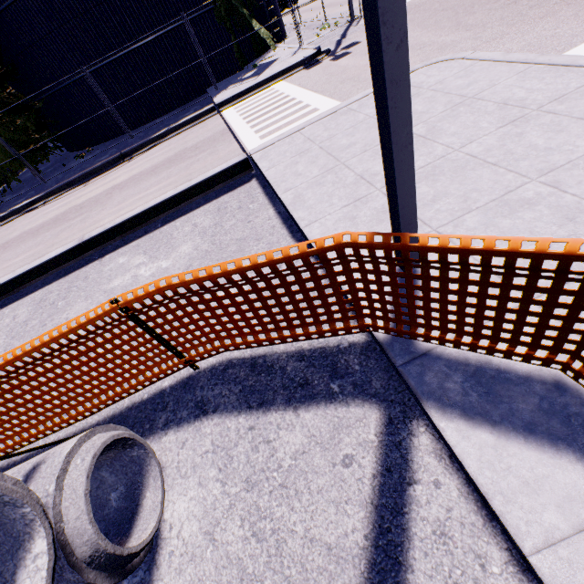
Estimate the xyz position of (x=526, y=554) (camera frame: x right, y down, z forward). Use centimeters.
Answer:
(126, 140, 156)

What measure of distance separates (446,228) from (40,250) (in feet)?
34.9

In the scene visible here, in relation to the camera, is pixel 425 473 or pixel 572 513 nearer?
pixel 572 513

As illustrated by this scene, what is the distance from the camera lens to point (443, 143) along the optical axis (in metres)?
4.44

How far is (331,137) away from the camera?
605 centimetres

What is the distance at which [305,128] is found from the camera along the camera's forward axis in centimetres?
693

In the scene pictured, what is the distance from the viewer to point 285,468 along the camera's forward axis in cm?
238

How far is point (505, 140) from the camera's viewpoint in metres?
3.97

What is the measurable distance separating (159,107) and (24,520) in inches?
761

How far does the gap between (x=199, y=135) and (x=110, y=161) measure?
15.1ft

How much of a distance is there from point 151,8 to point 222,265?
1842 centimetres

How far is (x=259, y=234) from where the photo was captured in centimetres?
538

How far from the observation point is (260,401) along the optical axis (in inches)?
112

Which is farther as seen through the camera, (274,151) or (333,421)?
(274,151)

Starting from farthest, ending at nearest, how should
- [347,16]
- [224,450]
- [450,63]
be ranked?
[347,16], [450,63], [224,450]

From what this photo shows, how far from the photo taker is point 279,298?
8.50 feet

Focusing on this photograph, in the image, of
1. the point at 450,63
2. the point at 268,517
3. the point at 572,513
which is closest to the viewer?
the point at 572,513

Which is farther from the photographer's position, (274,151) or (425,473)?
(274,151)

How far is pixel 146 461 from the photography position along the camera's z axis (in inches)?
104

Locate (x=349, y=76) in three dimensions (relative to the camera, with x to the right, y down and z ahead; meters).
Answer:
(1.84, -6.96, 9.42)

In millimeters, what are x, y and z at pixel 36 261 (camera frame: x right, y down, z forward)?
(-6315, -757, 7230)

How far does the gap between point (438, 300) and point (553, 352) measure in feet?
2.65

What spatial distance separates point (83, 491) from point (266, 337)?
176 centimetres
